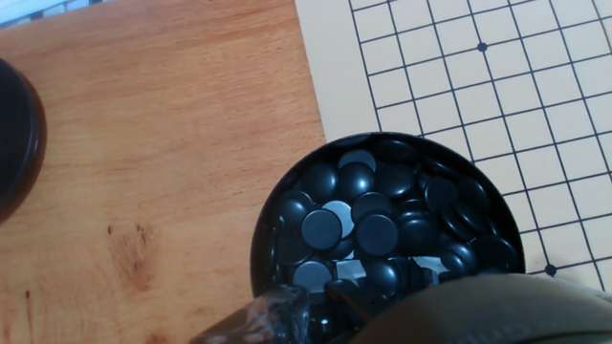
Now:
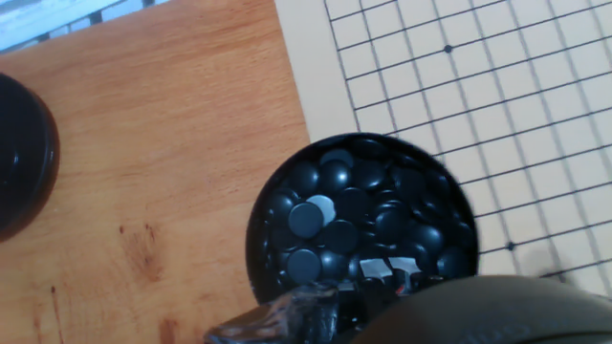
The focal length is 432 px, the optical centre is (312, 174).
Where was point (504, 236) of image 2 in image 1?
[544, 258]
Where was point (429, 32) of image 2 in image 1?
[462, 27]
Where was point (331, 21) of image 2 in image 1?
[353, 11]
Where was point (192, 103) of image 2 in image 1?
[196, 94]
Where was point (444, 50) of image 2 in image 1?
[477, 48]
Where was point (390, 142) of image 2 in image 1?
[421, 144]
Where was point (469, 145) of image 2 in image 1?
[504, 154]
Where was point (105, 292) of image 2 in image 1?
[87, 300]
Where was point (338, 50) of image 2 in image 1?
[359, 42]
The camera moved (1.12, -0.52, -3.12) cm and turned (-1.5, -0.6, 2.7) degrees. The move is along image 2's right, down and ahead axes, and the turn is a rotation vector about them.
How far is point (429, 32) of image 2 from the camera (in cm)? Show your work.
Match in image 1: (462, 27)
Lens distortion: small
With the camera's turn undone = (462, 27) rotated by (1.5, 0.6, -2.7) degrees = (461, 7)
Parallax in x = 461 - 429 = 32 px
Pixels from centre = 461 - 312 = 149 px
Depth = (focal length · move right - pixels from centre · move ahead) / parallax = (432 · 1.12 - 149 · (-3.12)) / 32 = (483.84 - (-464.88)) / 32 = 948.72 / 32 = 29.6 cm
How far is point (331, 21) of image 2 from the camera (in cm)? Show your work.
Match in image 1: (353, 11)
Lens distortion: small
With the camera's turn undone = (353, 11) rotated by (1.5, 0.6, -2.7) degrees = (350, -4)
Parallax in y = -4 - 21 = -25 px
Pixels from centre = -4 - 174 = -178 px
Depth = (focal length · move down - pixels from centre · move ahead) / parallax = (432 · (-0.52) - (-178) · (-3.12)) / (-25) = (-224.64 - 555.36) / (-25) = -780 / (-25) = 31.2 cm
